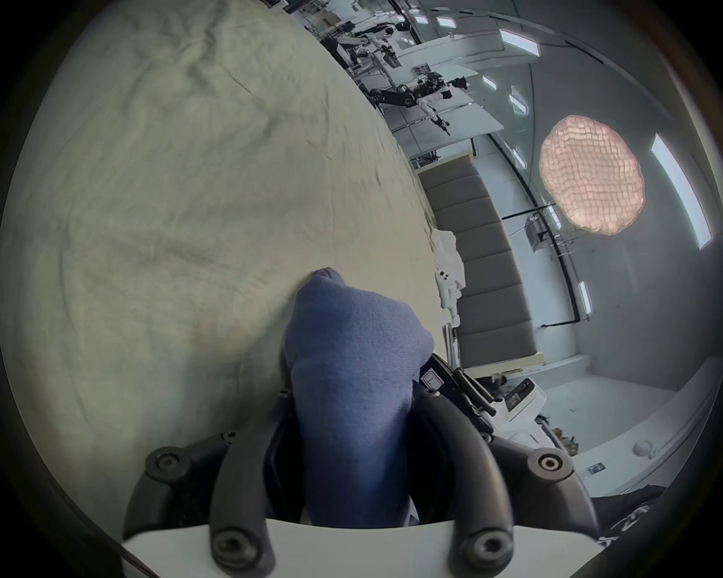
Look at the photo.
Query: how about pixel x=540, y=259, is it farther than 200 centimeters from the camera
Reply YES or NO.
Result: YES
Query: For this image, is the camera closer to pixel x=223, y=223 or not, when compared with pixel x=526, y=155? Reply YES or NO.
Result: YES
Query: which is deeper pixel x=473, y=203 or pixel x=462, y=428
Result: Pixel x=473, y=203 is the farther one.
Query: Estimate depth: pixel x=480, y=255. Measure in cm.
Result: The camera is 89.1 centimeters from pixel x=480, y=255.
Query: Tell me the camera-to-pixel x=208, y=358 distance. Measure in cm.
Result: Close to 7.5 centimeters.
